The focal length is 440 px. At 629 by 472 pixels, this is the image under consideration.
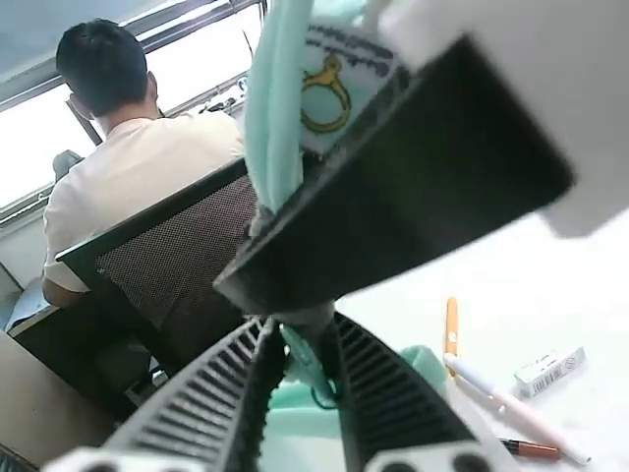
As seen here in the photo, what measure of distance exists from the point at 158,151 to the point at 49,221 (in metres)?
0.257

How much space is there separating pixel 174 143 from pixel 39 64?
1.349 meters

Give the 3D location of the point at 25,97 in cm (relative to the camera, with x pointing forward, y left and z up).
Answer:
(185.3, 121.4, 58.3)

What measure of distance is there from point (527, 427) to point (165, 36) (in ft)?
7.369

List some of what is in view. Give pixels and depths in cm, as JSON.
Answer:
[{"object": "red-tipped pen", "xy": [531, 449], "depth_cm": 31.9}, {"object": "white pen", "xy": [496, 394], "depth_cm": 37.2}]

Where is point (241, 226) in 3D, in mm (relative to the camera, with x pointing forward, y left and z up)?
(839, 141, 21)

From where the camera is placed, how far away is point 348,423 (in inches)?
3.52

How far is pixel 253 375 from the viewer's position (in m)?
0.101

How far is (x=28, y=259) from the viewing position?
181.1 cm

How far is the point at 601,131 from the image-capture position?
0.060 m

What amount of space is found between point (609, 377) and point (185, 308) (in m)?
0.669

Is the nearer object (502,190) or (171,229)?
(502,190)

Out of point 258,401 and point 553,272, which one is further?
point 553,272

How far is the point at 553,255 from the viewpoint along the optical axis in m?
0.512

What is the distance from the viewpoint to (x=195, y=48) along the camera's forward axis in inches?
87.94

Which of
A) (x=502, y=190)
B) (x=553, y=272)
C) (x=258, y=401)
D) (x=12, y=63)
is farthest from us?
(x=12, y=63)

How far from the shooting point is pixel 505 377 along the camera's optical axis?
0.394 meters

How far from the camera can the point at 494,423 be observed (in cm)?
35.9
